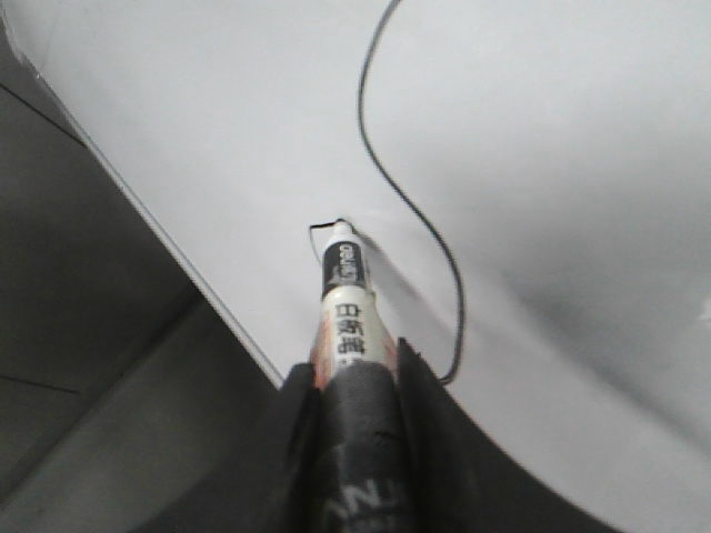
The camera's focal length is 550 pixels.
How much distance separates the camera from the surface at (548, 42) in cm?
11.6
How much distance separates the camera from the marker seen at (347, 300) in cm?
14.4
How much distance separates the camera from the surface at (402, 280) in cm?
19.4
How much distance separates the camera from the surface at (513, 46) in cm?
12.2
How much distance separates the camera from the surface at (609, 139) in cm?
11.4
How much distance separates the camera from the surface at (589, 280) in cm?
13.3
What depth would a depth sensor at the camera report for the surface at (577, 108) in cm?
11.7
